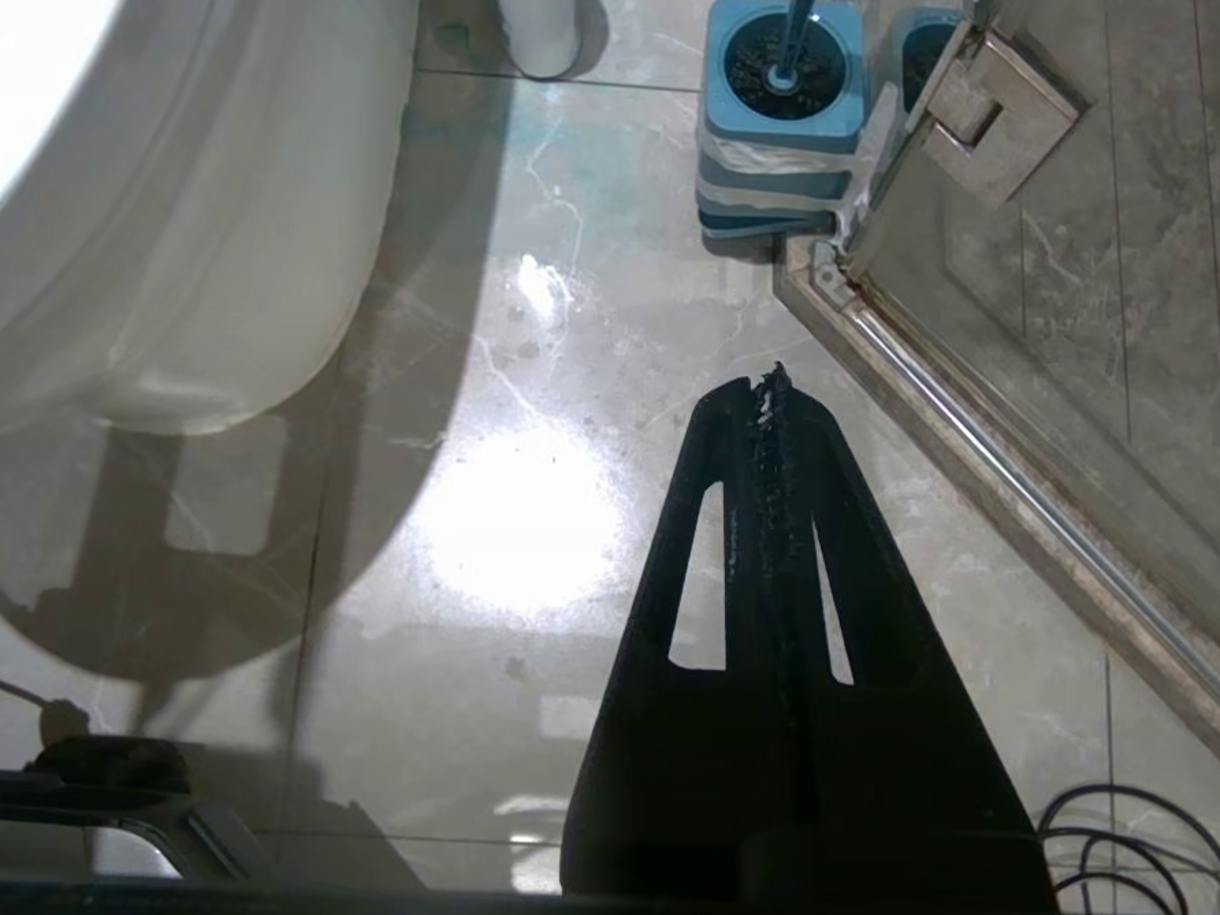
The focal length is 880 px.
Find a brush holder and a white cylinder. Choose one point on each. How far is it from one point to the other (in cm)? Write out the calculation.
Brush holder: pixel (783, 90), depth ≈ 50.3 cm
White cylinder: pixel (532, 8), depth ≈ 65.9 cm
Offset in the image plane ≈ 21.2 cm
Depth offset = 65.9 - 50.3 = 15.6 cm
Straight-line distance = √(offset in the image plane² + depth offset²) = √(21.2² + 15.6²) = 26.3 cm
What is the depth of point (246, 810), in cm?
59.8
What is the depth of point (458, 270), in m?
0.69
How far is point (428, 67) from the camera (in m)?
0.73
